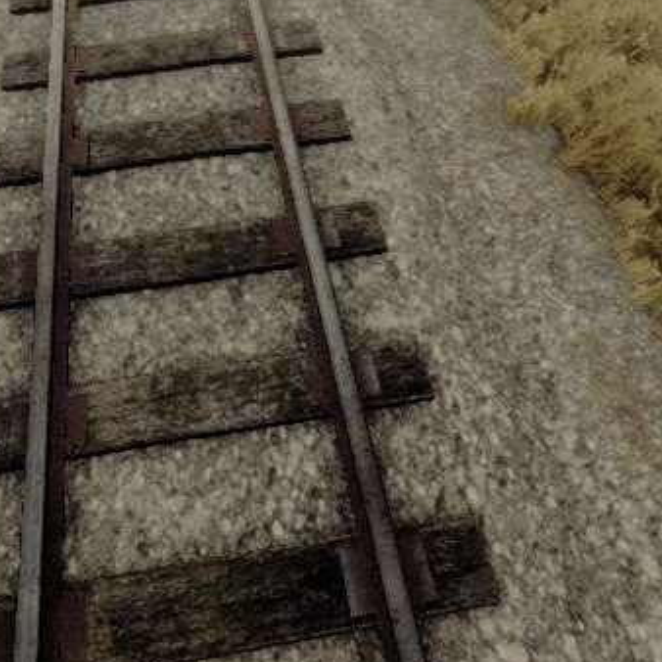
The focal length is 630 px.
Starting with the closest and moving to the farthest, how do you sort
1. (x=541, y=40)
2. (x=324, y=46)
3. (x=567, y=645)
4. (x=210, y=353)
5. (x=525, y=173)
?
(x=567, y=645)
(x=210, y=353)
(x=525, y=173)
(x=324, y=46)
(x=541, y=40)

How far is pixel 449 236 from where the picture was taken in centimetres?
412

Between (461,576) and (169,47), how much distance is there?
13.8ft

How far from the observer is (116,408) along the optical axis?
3.28 meters

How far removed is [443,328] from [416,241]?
629mm

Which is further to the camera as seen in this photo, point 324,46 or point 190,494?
point 324,46

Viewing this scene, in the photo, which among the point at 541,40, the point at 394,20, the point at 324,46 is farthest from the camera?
the point at 541,40

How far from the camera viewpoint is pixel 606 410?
364 cm

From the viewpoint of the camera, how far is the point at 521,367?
375 cm

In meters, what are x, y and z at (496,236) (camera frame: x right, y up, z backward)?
(1.08, 0.65, -4.20)

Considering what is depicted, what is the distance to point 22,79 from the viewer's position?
4.48 m

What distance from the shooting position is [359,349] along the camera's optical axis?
3503 mm

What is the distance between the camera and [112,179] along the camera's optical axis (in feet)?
13.5

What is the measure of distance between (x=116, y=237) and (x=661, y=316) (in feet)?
11.6

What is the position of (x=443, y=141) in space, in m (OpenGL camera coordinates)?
(0.82, 1.42, -4.61)

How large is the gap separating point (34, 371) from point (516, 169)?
3435 millimetres

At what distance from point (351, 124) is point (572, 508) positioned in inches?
112

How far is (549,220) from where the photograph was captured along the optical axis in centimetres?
429

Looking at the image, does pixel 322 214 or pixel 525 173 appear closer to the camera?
pixel 322 214

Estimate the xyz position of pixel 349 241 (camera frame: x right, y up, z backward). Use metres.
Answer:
(0.11, 0.57, -3.87)

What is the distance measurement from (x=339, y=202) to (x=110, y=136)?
1.70 m

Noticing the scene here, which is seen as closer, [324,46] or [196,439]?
[196,439]

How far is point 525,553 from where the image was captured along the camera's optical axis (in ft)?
10.2
